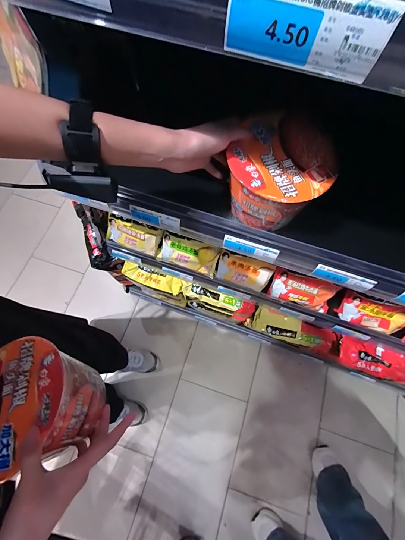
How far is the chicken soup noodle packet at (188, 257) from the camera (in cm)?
68.1
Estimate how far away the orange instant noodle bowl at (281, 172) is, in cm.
35.5
